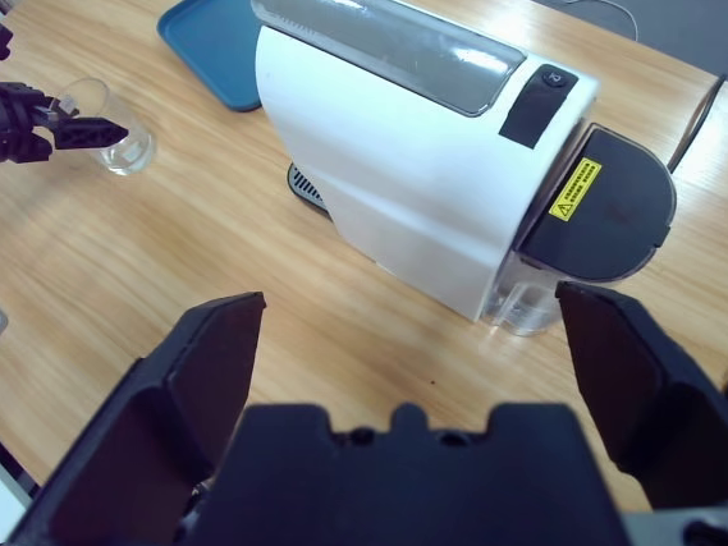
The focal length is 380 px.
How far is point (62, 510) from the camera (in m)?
0.052
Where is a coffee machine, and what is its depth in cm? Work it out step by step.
Location: (397, 155)
Endpoints: (257, 85), (656, 250)
Apparent size = √((656 - 257)² + (250 - 85)²) = 432 px
Physical size ≈ 26.3 cm
Depth = focal length · physical size / apparent size = 380 · 26.3 / 432 = 23.1 cm
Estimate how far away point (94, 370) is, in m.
0.399
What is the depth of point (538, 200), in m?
0.231
